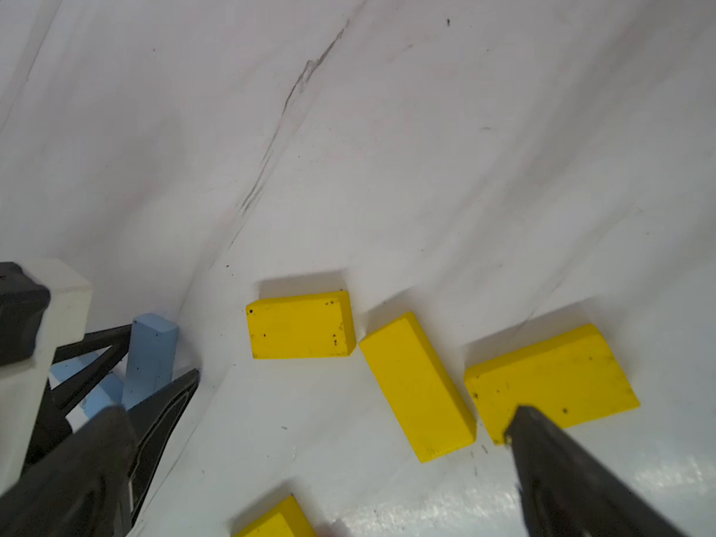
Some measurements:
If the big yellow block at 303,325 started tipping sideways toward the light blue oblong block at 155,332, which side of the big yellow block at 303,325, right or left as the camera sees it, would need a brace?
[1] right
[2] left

2

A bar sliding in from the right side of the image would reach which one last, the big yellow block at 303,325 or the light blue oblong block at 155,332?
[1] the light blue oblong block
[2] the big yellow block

1

